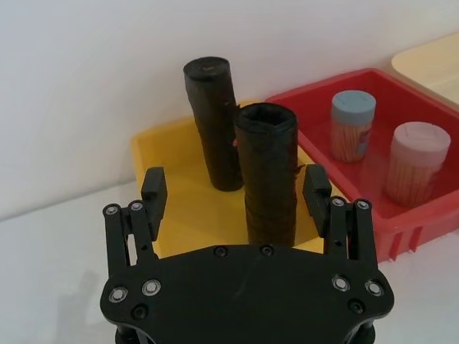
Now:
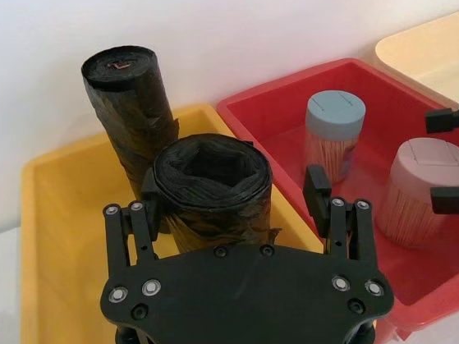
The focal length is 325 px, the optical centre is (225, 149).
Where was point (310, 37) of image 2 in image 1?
[338, 51]
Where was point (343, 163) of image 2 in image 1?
[360, 145]
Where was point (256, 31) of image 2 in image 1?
[295, 47]
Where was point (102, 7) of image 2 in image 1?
[193, 32]
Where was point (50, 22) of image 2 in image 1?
[162, 41]
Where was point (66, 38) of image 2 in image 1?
[169, 52]
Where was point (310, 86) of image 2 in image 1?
[337, 89]
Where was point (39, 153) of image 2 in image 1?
[141, 130]
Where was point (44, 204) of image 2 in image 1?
[145, 163]
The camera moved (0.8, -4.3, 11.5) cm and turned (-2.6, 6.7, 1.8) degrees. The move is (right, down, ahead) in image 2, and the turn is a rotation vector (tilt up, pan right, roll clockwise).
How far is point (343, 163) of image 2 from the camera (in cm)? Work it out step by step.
Match in image 1: (360, 145)
Lens distortion: small
Corrected for the turn = (360, 145) rotated by (2.6, -6.7, -1.8) degrees = (317, 127)
Disparity in y = 127 - 163 = -36 px
Pixels from centre = 127 - 149 = -22 px
Depth = (focal length × move down - pixels from centre × move ahead) / disparity = (325 × (-4.3) - (-22) × 11.5) / (-36) = (-1397.5 - (-253)) / (-36) = -1144.5 / (-36) = 31.8 cm
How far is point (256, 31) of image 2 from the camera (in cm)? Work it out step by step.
Match in image 1: (295, 47)
Lens distortion: small
Corrected for the turn = (295, 47) rotated by (2.6, -6.7, -1.8) degrees = (253, 31)
Disparity in x = 253 - 256 = -3 px, too small to triangulate
Estimated depth ≈ 31.5 cm
